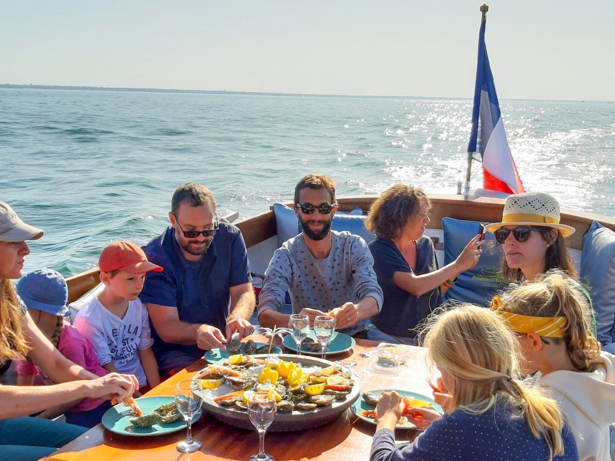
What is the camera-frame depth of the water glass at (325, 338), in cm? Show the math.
Opposite edges: (321, 315), (323, 358)
Real size parallel to the image plane ~ 14.7 cm
Size in pixels = sqrt((323 - 321)**2 + (358 - 315)**2) = 43 px
Focal length ~ 660 px
Distance = focal length * real size / size in pixels = 660 * 14.7 / 43 = 225.6 cm
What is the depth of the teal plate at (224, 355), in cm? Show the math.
Opposite edges: (203, 357), (280, 348)
Real size parallel to the image plane ~ 27.3 cm
Size in pixels = sqrt((280 - 203)**2 + (357 - 348)**2) = 78 px
Distance = focal length * real size / size in pixels = 660 * 27.3 / 78 = 231.0 cm
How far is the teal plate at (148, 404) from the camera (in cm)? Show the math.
Opposite edges: (100, 422), (182, 416)
Real size parallel to the image plane ~ 22.4 cm
Size in pixels = sqrt((182 - 100)**2 + (422 - 416)**2) = 82 px
Distance = focal length * real size / size in pixels = 660 * 22.4 / 82 = 180.3 cm
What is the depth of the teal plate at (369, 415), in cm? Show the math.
Opposite edges: (356, 400), (441, 413)
Real size parallel to the image plane ~ 24.8 cm
Size in pixels = sqrt((441 - 356)**2 + (413 - 400)**2) = 86 px
Distance = focal length * real size / size in pixels = 660 * 24.8 / 86 = 190.3 cm
